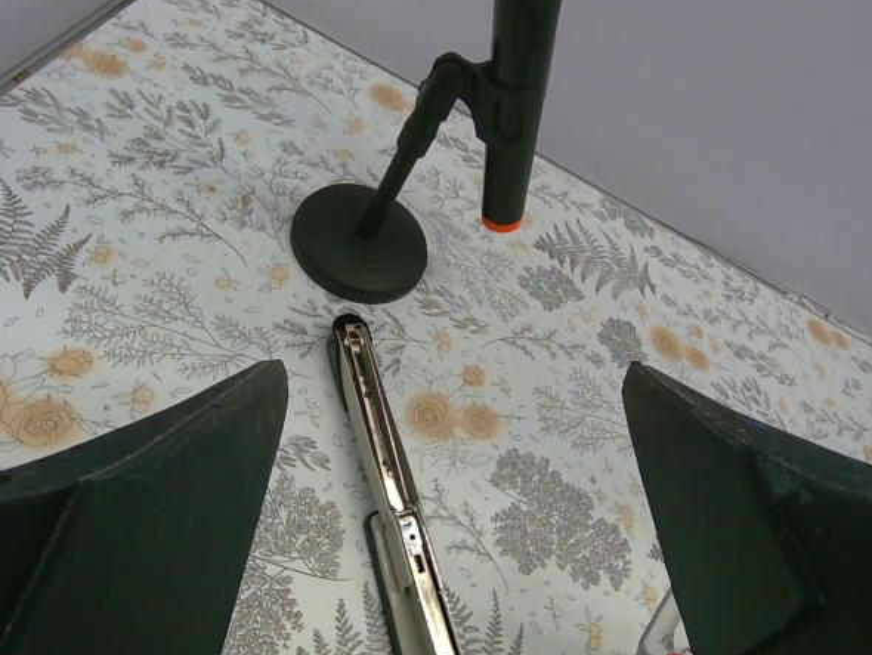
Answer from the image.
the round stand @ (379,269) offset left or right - Left by 2.6 in.
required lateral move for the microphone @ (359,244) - Left.
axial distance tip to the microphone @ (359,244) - 10.0 in.
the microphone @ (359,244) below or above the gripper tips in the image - Above.
